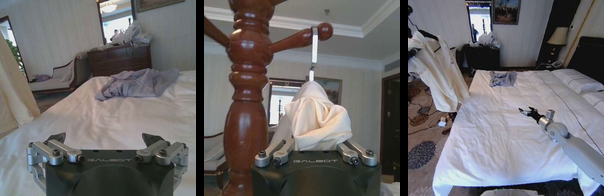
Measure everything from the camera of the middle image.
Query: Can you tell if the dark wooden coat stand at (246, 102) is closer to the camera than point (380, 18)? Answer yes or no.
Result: Yes.
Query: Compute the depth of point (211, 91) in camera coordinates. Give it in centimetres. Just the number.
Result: 314.7
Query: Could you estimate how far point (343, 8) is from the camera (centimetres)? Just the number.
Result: 211.1
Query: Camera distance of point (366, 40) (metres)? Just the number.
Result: 2.699
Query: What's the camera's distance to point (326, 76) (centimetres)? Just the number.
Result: 349.1
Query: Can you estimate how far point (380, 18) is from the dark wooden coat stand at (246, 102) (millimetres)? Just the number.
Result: 2406
